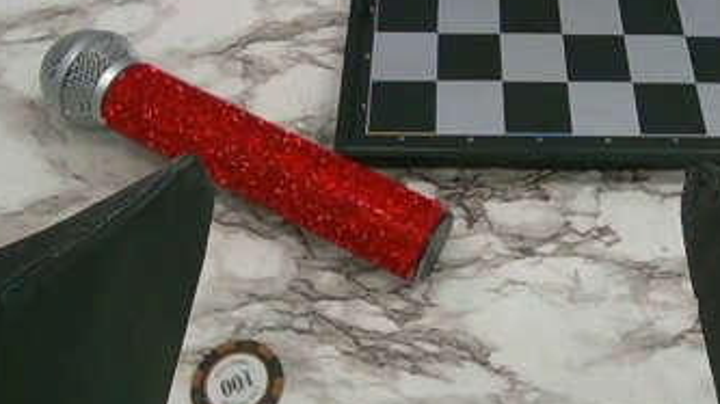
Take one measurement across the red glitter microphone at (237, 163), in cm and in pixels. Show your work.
True size ≈ 3.9 cm
Endpoints: (224, 191), (260, 119)
Size in pixels = √((260 - 224)² + (191 - 119)²) = 80 px
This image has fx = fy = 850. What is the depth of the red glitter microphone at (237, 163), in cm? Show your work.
Distance from the camera = focal length · true size / size in pixels = 850 · 3.9 / 80 = 41.4 cm
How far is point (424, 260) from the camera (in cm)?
38.8
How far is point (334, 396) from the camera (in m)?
0.368
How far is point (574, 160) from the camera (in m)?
0.438
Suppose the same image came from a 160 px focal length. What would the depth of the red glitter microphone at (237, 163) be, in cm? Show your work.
Distance from the camera = focal length · true size / size in pixels = 160 · 3.9 / 80 = 7.8 cm
